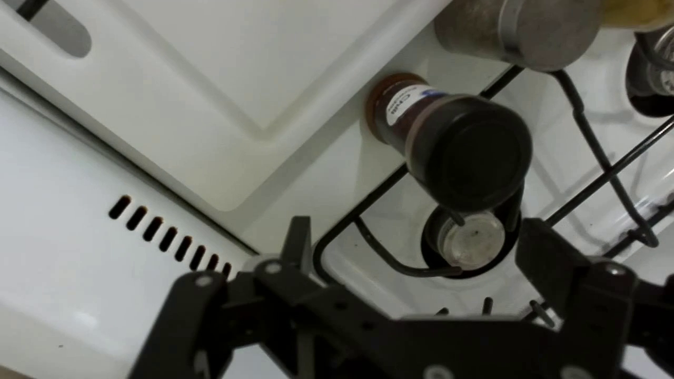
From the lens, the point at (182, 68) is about 196 millimetres away.
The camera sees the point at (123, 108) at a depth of 198 millimetres.
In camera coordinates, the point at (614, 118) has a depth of 341 millimetres.
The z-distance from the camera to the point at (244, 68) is 202 millimetres.
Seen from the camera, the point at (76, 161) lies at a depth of 214 millimetres.
